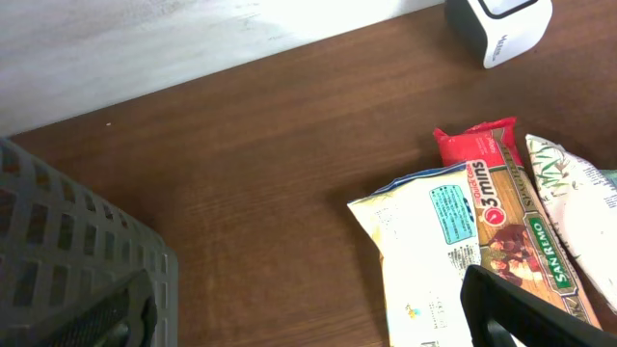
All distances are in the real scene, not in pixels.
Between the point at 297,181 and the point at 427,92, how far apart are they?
220mm

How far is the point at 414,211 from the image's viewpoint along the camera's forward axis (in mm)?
332

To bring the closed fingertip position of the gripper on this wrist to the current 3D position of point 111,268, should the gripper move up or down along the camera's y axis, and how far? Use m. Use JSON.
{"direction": "down", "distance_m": 0.045}

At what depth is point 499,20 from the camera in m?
0.38

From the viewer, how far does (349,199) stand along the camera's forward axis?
1.296 feet

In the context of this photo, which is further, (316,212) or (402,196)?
(316,212)

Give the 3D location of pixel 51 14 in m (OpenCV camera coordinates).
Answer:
(-0.325, -0.202, 0.393)

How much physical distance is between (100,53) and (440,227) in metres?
0.51

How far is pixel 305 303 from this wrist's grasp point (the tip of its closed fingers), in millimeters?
284

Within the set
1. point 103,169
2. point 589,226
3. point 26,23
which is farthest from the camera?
point 103,169

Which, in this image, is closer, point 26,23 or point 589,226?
point 589,226

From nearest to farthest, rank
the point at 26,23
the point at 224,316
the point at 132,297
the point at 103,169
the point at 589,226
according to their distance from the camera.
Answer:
1. the point at 132,297
2. the point at 589,226
3. the point at 224,316
4. the point at 26,23
5. the point at 103,169

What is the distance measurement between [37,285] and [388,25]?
0.52 m

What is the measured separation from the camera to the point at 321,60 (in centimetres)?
49.2

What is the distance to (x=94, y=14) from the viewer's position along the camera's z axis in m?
0.40

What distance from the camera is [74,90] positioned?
1.625ft

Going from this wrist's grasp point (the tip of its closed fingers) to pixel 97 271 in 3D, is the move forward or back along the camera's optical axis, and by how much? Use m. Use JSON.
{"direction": "forward", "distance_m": 0.147}

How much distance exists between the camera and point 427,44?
46.8 centimetres

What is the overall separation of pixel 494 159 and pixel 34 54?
61.0 centimetres

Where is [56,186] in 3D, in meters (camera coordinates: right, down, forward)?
(-0.181, 0.009, 0.222)

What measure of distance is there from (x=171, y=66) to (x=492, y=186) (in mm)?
482

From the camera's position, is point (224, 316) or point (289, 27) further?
point (289, 27)

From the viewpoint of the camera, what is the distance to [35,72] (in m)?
0.46

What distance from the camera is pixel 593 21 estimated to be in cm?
43.3

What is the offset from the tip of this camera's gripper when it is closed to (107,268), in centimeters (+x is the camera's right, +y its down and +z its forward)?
(-16.4, 4.4, 15.9)

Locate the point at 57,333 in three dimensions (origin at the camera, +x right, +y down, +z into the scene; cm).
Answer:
(-4.9, 3.1, 6.1)

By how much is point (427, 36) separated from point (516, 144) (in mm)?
209
